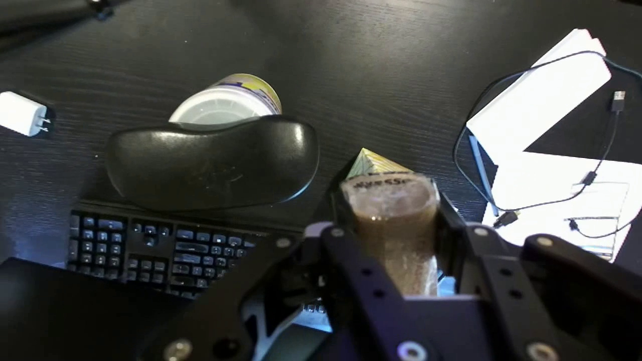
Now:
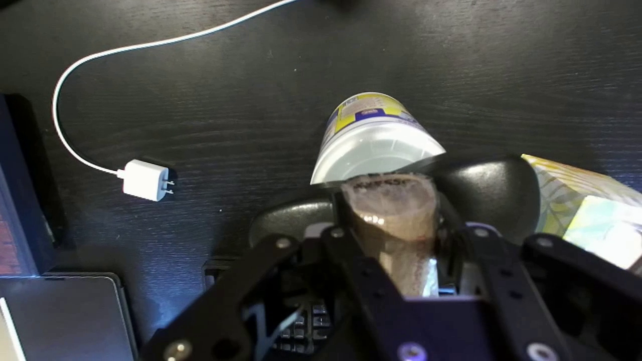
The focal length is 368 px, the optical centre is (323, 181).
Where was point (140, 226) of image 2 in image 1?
[6, 160]
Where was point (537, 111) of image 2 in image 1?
[376, 116]
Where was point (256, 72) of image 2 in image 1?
[148, 35]
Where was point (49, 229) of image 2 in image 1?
out of view
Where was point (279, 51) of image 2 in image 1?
[172, 21]
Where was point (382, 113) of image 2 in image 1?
[239, 85]
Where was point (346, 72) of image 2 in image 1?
[230, 53]
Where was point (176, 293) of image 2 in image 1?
[37, 232]
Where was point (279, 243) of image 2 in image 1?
on the gripper
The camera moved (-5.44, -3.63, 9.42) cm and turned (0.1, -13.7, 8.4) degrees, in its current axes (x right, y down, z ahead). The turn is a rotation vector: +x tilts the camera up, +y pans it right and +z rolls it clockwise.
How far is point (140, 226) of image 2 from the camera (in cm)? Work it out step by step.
In image 1: (6, 160)
Lens distortion: small
Without the rotation = (6, 160) rotated by (-0.1, 13.7, -8.4) degrees = (135, 197)
Shift in y = 197 − 226 = -29 px
Pixels from centre = 197 − 181 = 16 px
Depth = (focal length × move down − pixels from centre × move ahead) / shift = (368 × (-3.63) − 16 × 9.42) / (-29) = (-1335.84 − 150.72) / (-29) = -1486.56 / (-29) = 51.3 cm
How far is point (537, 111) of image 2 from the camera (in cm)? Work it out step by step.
In image 1: (376, 116)
Lens distortion: small
Without the rotation = (376, 116) rotated by (-0.1, 13.7, -8.4) degrees = (459, 98)
Shift in x = 459 − 537 = -78 px
Pixels from centre = 459 − 323 = 136 px
Depth = (focal length × move right − pixels from centre × move ahead) / shift = (368 × (-5.44) − 136 × 9.42) / (-78) = (-2001.92 − 1281.12) / (-78) = -3283.04 / (-78) = 42.1 cm
